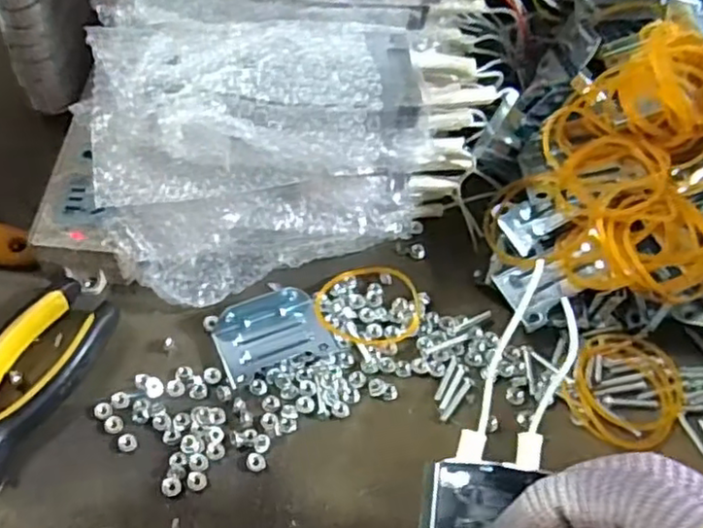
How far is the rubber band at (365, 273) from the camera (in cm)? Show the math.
Endpoints: (314, 306), (424, 306)
True size ~ 6.0 cm
Size in the image = 424 - 314 = 110 px
Focal length ~ 650 px
Depth = focal length * true size / size in the image = 650 * 6.0 / 110 = 35.5 cm
